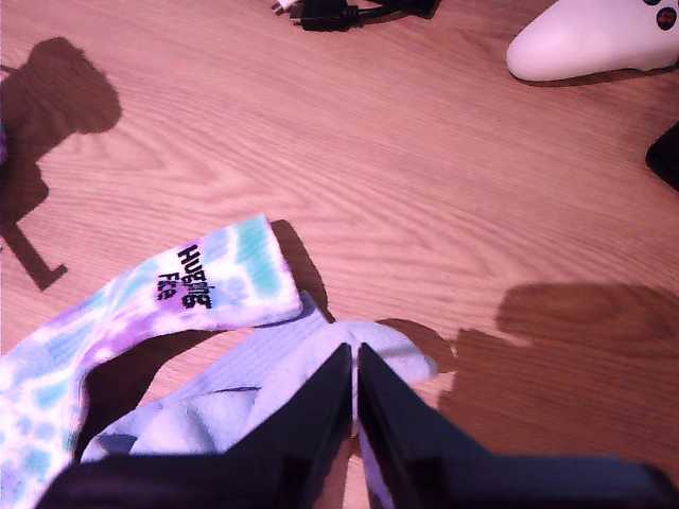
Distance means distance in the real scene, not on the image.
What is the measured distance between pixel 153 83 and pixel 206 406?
213mm

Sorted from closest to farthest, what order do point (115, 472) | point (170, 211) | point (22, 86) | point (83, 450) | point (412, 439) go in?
point (115, 472), point (412, 439), point (83, 450), point (170, 211), point (22, 86)

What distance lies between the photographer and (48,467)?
24.2 cm

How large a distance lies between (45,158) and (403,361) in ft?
0.86

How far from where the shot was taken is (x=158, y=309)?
0.23m

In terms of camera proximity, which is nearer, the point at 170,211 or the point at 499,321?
the point at 499,321

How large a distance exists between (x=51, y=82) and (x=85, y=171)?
0.08 meters

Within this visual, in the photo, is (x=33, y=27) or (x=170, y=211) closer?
(x=170, y=211)

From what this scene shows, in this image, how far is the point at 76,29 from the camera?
0.34 meters

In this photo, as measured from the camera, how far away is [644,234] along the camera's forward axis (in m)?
0.27

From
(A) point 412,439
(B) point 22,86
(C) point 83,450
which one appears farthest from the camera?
(B) point 22,86

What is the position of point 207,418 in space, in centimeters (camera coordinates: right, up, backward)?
(-6.7, -7.7, -23.1)

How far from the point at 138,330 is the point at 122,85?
0.605ft

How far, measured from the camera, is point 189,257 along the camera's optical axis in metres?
0.26

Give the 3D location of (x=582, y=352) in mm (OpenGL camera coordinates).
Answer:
(123, -50, -251)

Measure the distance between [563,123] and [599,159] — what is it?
30 mm

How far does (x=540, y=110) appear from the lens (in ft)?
0.96

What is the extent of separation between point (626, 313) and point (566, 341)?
36 mm

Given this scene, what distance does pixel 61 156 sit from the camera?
0.31 meters

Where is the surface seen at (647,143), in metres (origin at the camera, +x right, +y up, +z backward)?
(0.176, 0.066, -0.282)

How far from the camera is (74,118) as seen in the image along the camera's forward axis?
1.029 ft

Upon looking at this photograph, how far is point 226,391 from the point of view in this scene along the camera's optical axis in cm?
24.7
